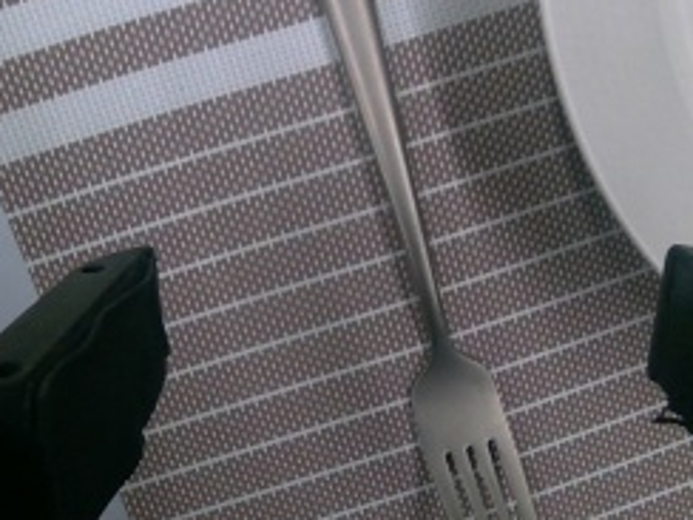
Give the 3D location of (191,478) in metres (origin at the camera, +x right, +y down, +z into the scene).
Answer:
(-0.041, 0.058, 0.167)

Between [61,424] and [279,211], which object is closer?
[61,424]

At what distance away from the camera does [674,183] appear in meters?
0.13

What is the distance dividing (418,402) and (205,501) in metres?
0.06

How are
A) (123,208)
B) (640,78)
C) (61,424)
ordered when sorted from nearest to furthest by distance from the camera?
(61,424)
(640,78)
(123,208)

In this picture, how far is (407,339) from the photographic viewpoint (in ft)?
0.54

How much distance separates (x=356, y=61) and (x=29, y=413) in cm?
11.1

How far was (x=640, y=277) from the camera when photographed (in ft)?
0.55

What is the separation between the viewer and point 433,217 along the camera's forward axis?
6.29 inches

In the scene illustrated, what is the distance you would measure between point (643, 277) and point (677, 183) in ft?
0.14

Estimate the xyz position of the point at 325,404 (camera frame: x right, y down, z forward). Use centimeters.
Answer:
(-0.6, 3.9, 16.7)

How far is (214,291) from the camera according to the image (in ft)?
0.52

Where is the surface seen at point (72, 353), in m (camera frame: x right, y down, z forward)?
(-0.031, 0.011, 0.071)

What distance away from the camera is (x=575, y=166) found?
16.0 centimetres

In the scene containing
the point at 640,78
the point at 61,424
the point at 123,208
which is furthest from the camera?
the point at 123,208

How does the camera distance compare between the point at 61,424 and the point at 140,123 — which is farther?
the point at 140,123

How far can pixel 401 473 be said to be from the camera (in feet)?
0.56

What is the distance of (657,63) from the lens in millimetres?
132

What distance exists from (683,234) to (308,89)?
9.2 cm

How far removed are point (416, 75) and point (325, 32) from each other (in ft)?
0.08

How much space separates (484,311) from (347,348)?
3.8cm

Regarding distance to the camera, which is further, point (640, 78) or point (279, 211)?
point (279, 211)

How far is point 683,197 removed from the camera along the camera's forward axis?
133 mm
